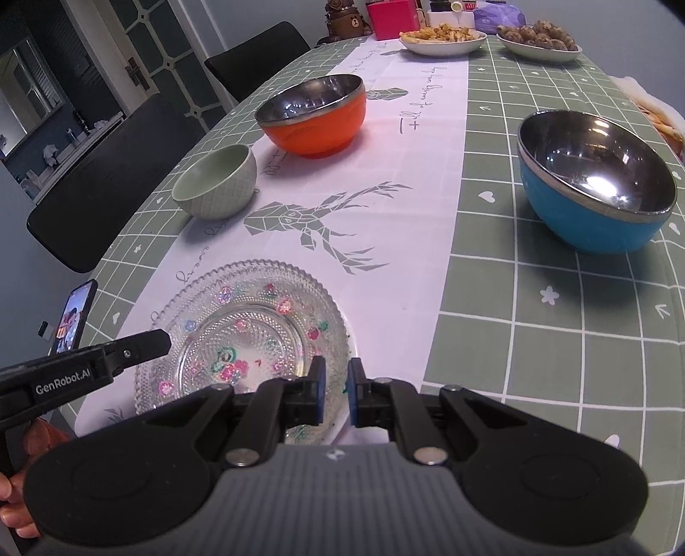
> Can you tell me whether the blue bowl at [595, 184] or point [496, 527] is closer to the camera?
point [496, 527]
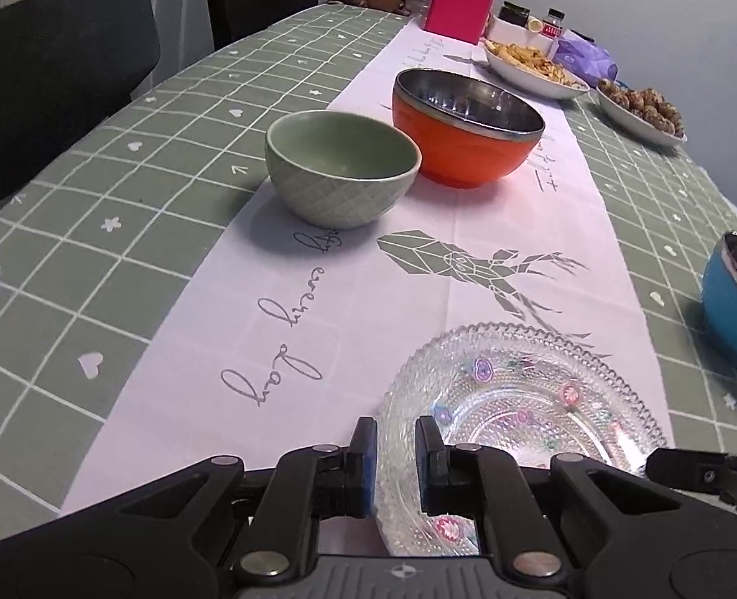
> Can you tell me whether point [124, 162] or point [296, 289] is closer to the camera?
point [296, 289]
